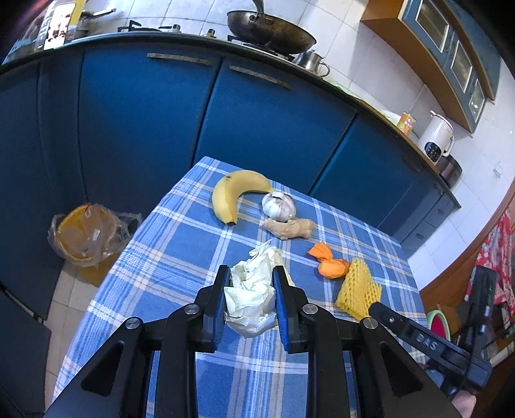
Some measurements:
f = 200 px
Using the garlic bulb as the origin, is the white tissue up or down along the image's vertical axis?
down

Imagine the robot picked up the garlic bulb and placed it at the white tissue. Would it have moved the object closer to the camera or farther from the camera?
closer

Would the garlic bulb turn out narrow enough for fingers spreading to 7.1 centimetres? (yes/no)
yes

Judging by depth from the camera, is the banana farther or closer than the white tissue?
farther

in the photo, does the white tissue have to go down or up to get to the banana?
up

